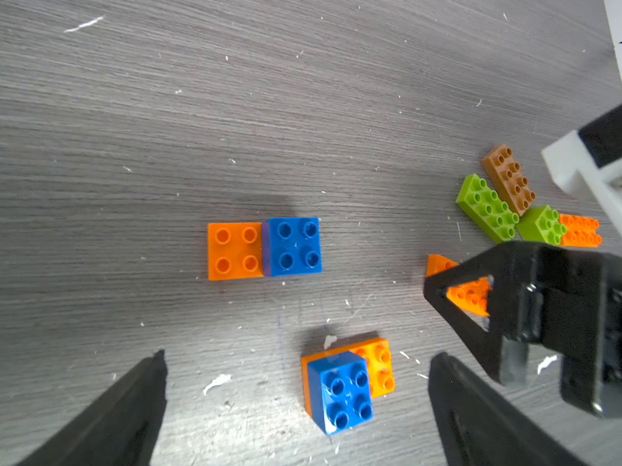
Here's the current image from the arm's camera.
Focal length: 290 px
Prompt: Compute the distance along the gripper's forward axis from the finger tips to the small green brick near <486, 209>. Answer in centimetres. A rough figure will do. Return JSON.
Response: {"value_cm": 17}

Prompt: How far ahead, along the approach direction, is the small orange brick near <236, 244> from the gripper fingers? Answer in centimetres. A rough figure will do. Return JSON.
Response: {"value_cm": 9}

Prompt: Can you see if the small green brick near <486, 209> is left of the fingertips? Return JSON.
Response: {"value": false}

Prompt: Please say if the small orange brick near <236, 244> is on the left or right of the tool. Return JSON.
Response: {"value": "left"}

